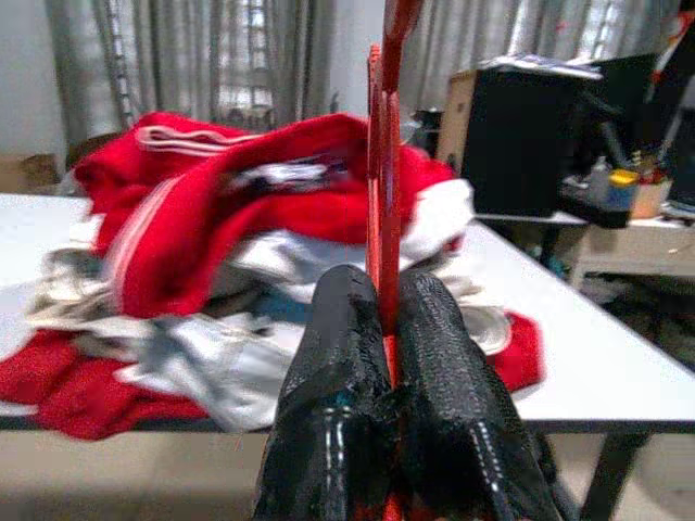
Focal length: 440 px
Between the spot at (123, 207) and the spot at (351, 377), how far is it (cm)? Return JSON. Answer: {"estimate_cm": 37.5}
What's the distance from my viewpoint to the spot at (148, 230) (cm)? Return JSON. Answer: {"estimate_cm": 27.3}
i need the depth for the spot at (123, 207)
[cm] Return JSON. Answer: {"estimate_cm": 37.5}
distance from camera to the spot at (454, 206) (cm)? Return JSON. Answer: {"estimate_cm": 36.2}
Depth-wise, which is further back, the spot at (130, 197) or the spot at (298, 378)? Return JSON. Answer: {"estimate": "spot at (130, 197)"}
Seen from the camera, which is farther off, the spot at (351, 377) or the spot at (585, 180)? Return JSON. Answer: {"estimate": "spot at (585, 180)"}
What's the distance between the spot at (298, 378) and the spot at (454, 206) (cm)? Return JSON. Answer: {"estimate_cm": 32.0}
